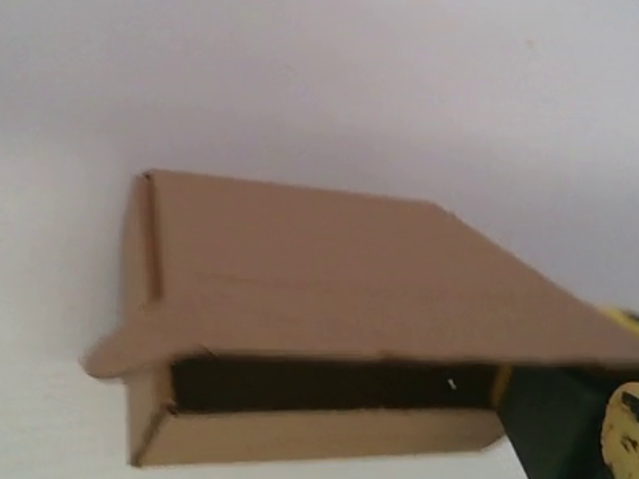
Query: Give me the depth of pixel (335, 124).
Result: 32.9 centimetres
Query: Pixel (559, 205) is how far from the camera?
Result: 39.1 centimetres
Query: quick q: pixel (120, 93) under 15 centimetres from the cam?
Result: no
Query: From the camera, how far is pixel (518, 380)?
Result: 24.3 centimetres
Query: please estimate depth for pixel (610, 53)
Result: 43.7 centimetres
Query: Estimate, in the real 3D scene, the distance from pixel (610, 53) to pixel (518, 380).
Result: 29.4 centimetres
